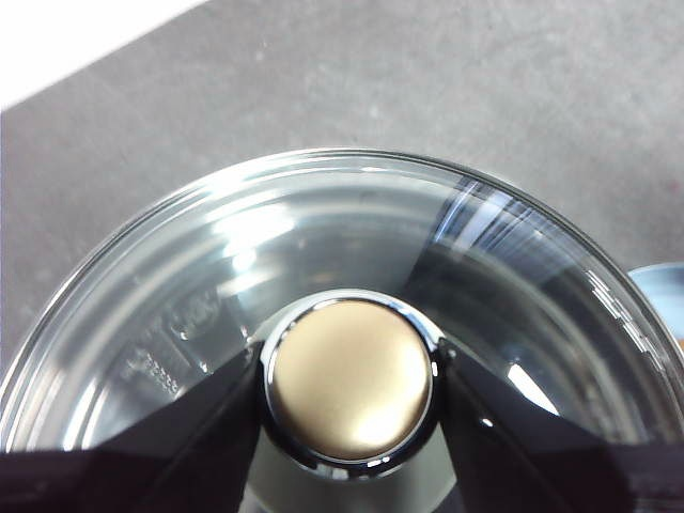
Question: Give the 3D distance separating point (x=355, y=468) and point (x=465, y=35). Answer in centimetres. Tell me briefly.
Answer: I'd say 52.3cm.

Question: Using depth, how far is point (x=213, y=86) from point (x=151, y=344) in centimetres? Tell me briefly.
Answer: Looks like 38.1cm.

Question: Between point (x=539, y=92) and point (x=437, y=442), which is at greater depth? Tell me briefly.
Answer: My answer is point (x=539, y=92).

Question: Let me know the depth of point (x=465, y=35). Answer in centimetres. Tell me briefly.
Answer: Its depth is about 52.4cm.

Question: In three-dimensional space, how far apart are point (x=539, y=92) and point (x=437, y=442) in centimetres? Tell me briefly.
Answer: It's about 43.4cm.

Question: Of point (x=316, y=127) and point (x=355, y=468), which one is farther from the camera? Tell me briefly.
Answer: I'd go with point (x=316, y=127).

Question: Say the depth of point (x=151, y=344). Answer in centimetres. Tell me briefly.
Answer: The depth is 17.4cm.

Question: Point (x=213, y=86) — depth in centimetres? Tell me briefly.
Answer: Approximately 49.0cm.

